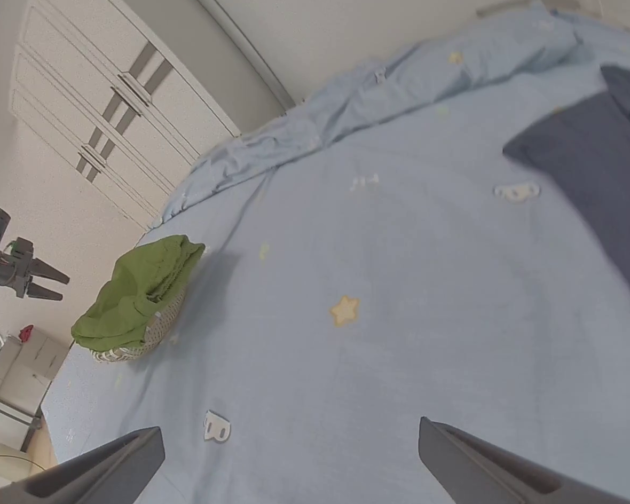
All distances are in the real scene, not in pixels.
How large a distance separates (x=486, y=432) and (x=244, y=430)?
224 millimetres

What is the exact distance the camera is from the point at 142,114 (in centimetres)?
133.1

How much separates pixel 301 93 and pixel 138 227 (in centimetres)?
185.7

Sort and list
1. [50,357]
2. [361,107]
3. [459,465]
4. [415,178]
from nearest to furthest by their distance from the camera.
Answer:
1. [459,465]
2. [415,178]
3. [361,107]
4. [50,357]

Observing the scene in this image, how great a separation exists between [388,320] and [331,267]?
116mm

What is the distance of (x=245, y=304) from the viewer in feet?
1.29

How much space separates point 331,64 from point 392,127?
3.949 ft

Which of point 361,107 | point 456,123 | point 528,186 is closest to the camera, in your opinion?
point 528,186

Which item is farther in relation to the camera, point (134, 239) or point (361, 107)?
point (134, 239)

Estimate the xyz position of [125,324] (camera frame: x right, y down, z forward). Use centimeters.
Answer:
(-30.2, 10.9, 36.9)

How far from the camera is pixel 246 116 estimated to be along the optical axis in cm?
139.2

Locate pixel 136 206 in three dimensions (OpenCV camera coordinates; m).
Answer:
(-1.466, -0.419, 2.031)

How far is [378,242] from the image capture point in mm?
340

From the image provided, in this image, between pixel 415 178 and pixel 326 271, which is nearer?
pixel 326 271

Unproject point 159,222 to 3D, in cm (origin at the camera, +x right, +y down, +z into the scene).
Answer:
(-71.2, -15.5, 116.6)

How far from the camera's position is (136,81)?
117.5 cm

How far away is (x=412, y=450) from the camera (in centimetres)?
16.5

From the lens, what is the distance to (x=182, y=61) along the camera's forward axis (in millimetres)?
1098

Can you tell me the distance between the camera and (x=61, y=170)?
70.19 inches

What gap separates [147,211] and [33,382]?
2.40 metres

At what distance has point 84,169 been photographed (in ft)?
5.87

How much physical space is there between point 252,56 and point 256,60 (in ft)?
0.12

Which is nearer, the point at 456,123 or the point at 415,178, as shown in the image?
the point at 415,178
